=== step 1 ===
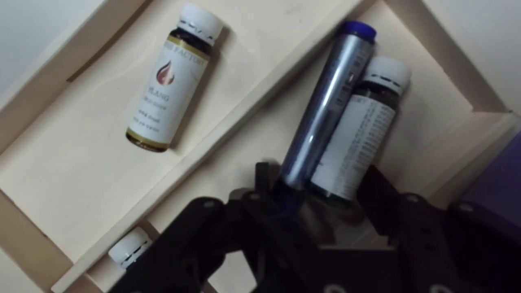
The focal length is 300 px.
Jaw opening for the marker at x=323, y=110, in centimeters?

For the marker at x=323, y=110, the width is 2 centimetres.

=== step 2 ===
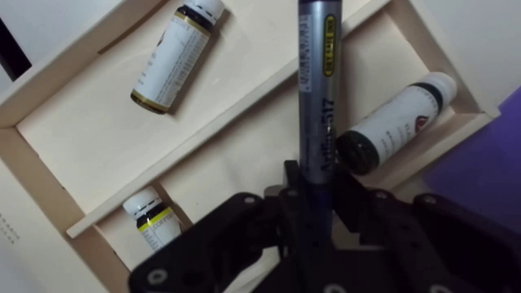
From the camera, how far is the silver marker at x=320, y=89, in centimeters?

The estimated depth of the silver marker at x=320, y=89 from the camera is 13 centimetres.

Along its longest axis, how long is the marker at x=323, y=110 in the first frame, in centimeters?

In the real world, the longest dimension of the marker at x=323, y=110 in the first frame is about 9 centimetres.

